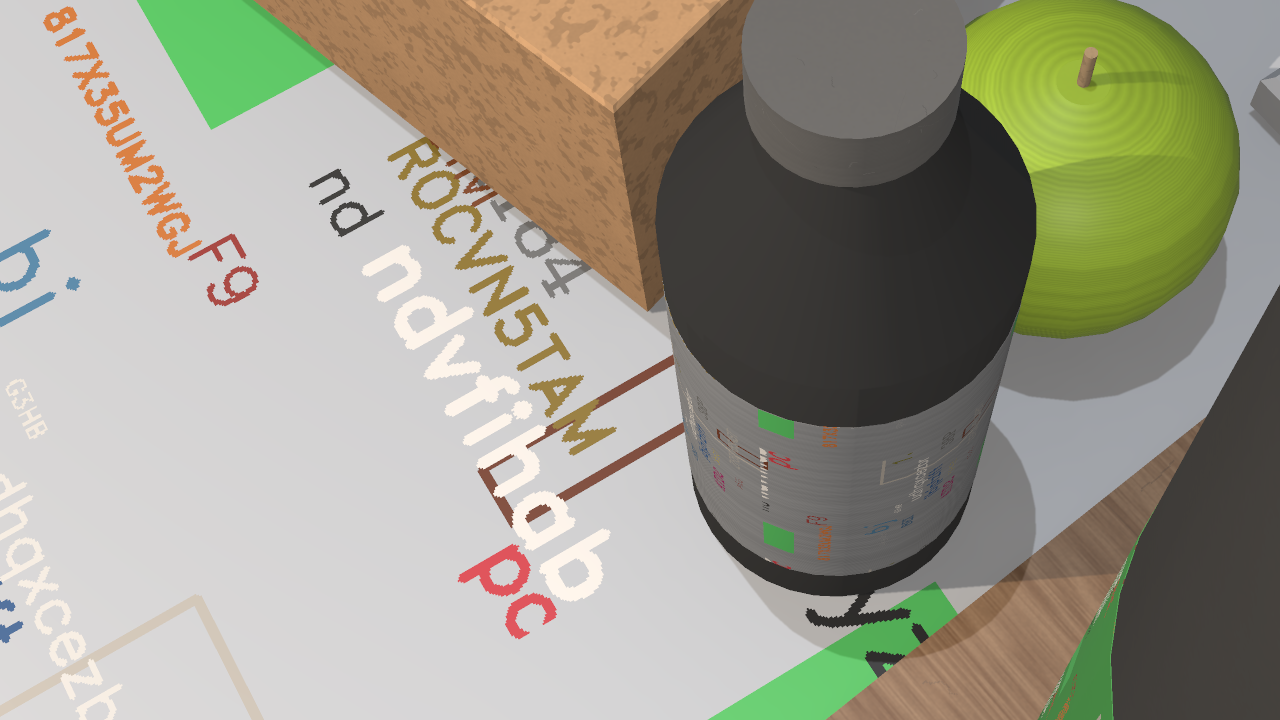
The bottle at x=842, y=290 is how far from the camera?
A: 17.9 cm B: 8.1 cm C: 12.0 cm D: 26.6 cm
D
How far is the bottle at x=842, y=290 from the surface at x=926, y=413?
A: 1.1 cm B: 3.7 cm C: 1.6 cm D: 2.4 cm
B
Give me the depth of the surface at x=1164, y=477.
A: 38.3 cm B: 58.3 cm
A
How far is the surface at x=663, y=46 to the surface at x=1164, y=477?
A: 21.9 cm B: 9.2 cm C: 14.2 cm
C
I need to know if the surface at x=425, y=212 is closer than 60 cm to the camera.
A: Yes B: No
A
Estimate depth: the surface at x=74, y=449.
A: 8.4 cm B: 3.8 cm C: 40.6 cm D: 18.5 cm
C
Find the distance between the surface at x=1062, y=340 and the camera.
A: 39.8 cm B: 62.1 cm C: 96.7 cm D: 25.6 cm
A
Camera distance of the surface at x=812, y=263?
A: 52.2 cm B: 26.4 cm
B
